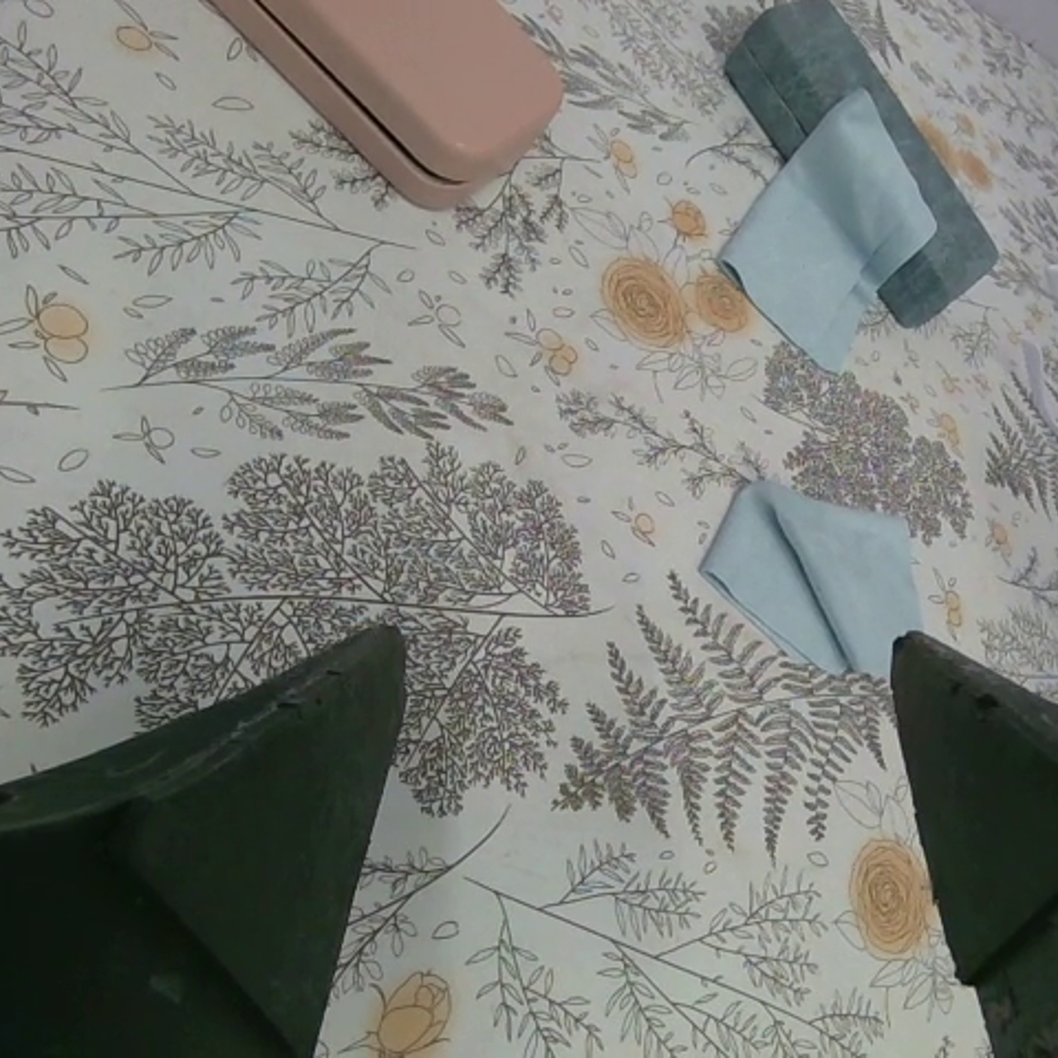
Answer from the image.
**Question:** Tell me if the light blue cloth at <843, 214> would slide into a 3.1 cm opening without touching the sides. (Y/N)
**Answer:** N

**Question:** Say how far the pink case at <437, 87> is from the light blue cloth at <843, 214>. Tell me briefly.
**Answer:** Best guess: 21.2 cm.

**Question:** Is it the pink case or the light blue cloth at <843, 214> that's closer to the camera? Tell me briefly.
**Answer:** It looks like the pink case is nearer.

